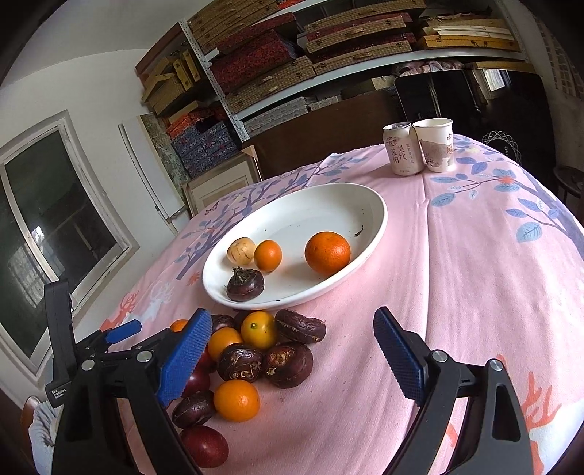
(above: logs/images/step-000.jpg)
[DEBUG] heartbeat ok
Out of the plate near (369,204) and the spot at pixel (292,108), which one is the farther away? I think the spot at pixel (292,108).
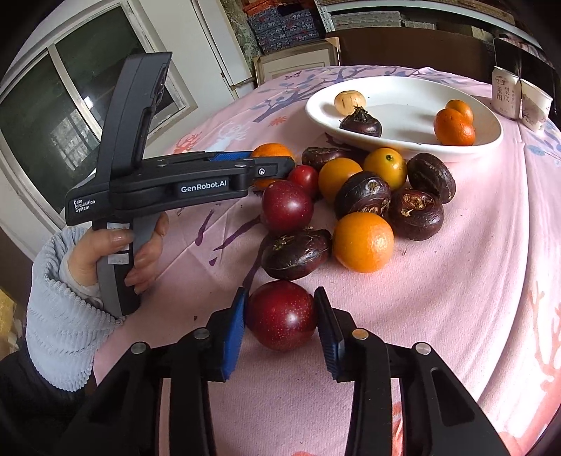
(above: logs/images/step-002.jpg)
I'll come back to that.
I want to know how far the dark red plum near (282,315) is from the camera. I'd say 3.8 inches.
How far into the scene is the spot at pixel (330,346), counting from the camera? Around 3.0 inches.
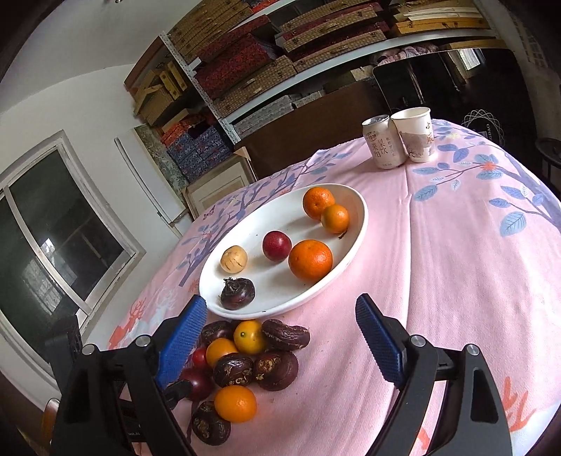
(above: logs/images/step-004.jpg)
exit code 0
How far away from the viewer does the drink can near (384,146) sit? Its depth is about 12.3 inches.
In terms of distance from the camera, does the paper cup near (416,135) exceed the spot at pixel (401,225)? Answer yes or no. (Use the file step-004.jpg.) yes
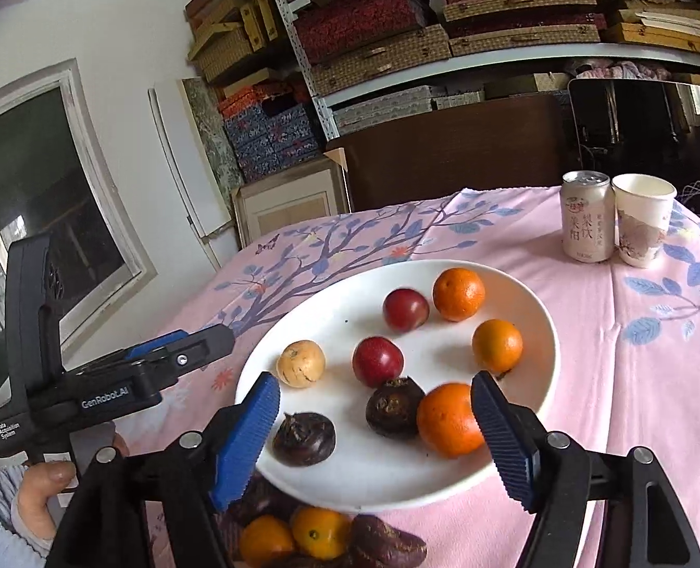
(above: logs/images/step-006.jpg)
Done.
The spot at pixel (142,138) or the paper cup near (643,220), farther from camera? The spot at pixel (142,138).
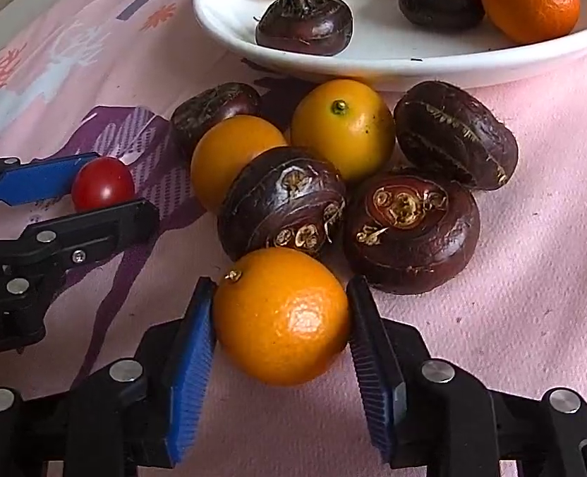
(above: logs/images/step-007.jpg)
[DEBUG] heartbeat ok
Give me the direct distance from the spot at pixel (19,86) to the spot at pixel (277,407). approx 14.0 inches
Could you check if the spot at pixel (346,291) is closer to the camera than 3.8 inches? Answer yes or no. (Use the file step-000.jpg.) no
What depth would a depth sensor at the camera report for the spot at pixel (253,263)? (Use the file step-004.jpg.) 12.8 inches.
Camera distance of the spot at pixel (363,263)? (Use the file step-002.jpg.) The camera is 4.5 inches from the spot at pixel (363,263).
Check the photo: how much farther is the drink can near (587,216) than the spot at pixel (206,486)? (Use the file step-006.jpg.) 7.3 inches.
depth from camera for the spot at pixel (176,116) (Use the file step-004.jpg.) The depth is 52.4 inches.
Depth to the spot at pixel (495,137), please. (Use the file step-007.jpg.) Looks like 4.5 inches.
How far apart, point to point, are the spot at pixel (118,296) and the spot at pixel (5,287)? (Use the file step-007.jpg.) Somewhere around 2.4 inches.
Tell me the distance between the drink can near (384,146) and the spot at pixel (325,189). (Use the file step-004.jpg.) Around 5.3 inches.
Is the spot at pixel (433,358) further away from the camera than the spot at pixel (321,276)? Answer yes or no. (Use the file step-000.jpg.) no
